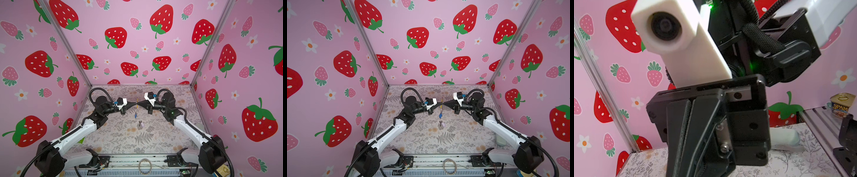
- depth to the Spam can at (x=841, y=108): 64.7cm
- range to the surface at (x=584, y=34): 66.3cm
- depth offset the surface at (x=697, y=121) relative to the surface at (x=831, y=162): -39.8cm
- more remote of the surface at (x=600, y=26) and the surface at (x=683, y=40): the surface at (x=600, y=26)
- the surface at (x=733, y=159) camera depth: 15.7cm
